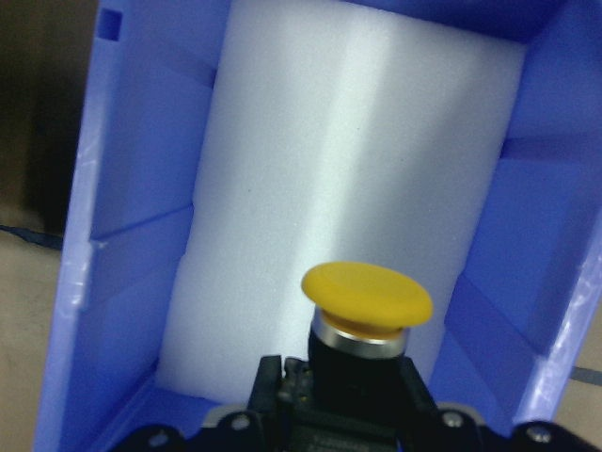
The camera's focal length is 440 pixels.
(1) What's the range from the camera to the spot at pixel [421, 309] (cm)? Return JSON.
Solution: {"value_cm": 13.6}
(2) What's the range from the camera to the spot at pixel [206, 399] (cm)? Return JSON.
Solution: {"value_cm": 29.6}
(3) What's the range from the camera to the spot at pixel [159, 217] (cm)? Return JSON.
Solution: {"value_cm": 22.9}
(4) What's the range from the camera to the spot at pixel [364, 125] (cm)? Return JSON.
Solution: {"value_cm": 26.0}
(5) What's the range from the camera to the spot at pixel [338, 427] (cm)? Return JSON.
Solution: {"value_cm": 11.1}
